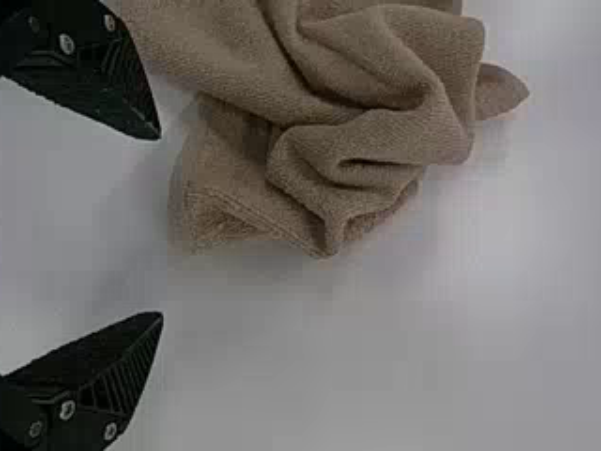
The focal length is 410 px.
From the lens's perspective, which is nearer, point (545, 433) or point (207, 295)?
point (207, 295)

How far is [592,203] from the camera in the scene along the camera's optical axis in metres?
0.355

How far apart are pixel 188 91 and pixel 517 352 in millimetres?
285

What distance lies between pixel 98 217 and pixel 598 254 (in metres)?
0.383

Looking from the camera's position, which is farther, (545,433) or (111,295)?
(545,433)

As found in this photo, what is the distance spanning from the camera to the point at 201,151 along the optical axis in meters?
0.239

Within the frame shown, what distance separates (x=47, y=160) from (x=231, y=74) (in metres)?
0.111

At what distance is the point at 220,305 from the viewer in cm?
23.0

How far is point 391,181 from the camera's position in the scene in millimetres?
241

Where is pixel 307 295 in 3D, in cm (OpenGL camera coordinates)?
(0.4, -4.3, -24.8)

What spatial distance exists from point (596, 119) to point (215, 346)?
16.65 inches

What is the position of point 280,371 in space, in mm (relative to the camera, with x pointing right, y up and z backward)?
(-11, -82, -230)

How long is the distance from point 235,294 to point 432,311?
0.133 meters

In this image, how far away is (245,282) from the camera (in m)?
0.238

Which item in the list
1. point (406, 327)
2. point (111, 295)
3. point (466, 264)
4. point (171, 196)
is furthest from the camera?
point (466, 264)

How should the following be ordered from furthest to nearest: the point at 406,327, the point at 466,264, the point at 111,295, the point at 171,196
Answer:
the point at 466,264 > the point at 406,327 > the point at 171,196 > the point at 111,295

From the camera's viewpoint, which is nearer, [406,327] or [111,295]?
[111,295]

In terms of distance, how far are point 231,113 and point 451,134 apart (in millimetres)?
132

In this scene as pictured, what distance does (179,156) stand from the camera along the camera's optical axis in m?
0.245

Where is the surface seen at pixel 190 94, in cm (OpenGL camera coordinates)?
(-6.9, 8.2, -25.7)

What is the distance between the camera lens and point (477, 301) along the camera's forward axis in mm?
286

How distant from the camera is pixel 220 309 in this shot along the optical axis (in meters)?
0.229

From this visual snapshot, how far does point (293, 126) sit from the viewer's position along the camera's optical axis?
23.4 cm
